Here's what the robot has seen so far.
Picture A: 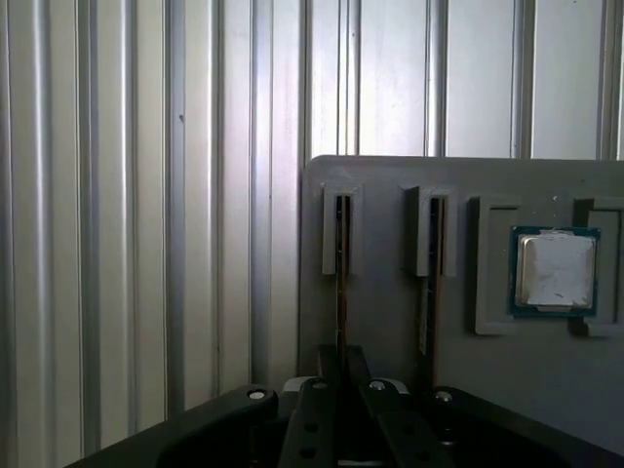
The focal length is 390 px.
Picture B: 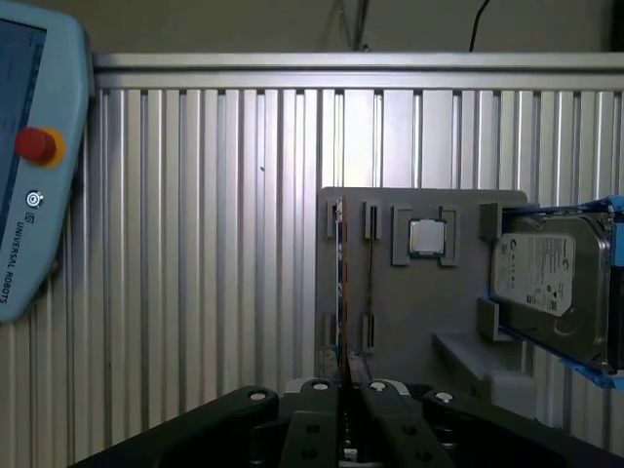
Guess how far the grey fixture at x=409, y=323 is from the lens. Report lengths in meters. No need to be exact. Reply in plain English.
Looks like 0.38 m.

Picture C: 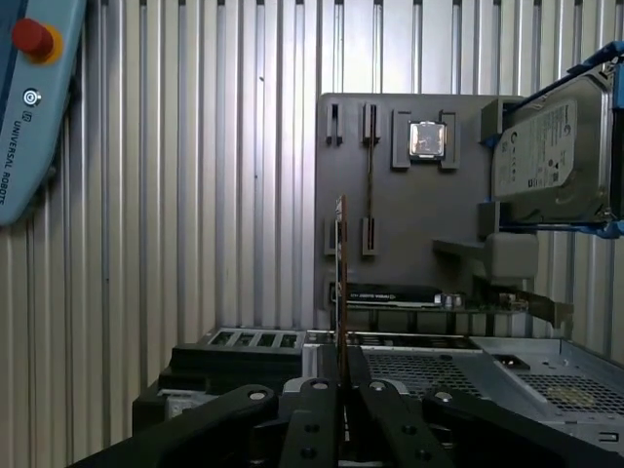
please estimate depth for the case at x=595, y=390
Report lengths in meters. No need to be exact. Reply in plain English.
Maybe 0.29 m.

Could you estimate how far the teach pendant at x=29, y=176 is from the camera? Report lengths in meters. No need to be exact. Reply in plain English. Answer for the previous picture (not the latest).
Somewhere near 0.35 m.

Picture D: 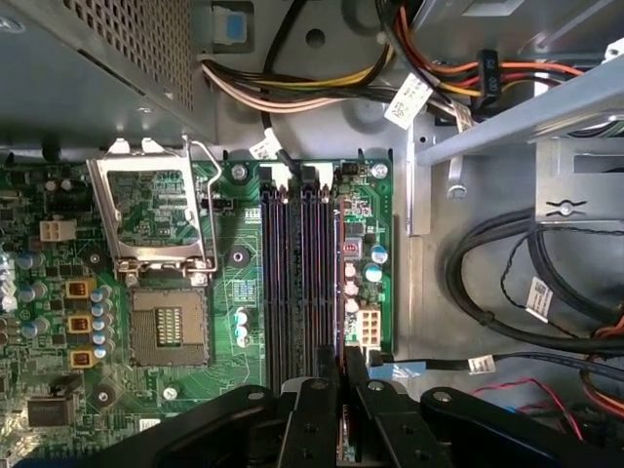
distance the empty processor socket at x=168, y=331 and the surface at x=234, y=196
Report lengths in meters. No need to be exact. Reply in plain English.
My estimate is 0.08 m.

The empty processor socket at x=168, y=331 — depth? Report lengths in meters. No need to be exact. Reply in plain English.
Looks like 0.20 m.

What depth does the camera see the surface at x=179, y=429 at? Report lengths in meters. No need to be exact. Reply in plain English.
Its depth is about 0.09 m.

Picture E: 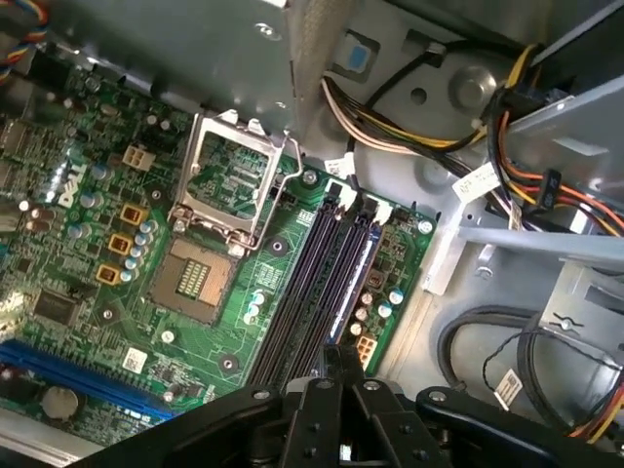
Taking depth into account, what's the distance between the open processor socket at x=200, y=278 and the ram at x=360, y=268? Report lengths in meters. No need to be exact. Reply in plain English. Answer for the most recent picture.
I'd say 0.09 m.

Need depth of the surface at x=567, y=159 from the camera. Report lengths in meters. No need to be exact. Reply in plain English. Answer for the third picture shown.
0.26 m.

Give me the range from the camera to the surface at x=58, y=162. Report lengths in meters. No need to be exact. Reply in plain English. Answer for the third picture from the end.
The surface at x=58, y=162 sits about 0.39 m away.

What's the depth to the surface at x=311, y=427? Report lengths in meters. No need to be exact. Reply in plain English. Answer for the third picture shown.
Around 0.09 m.

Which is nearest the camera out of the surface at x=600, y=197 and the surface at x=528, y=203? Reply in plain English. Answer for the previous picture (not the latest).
Pretty sure it's the surface at x=600, y=197.

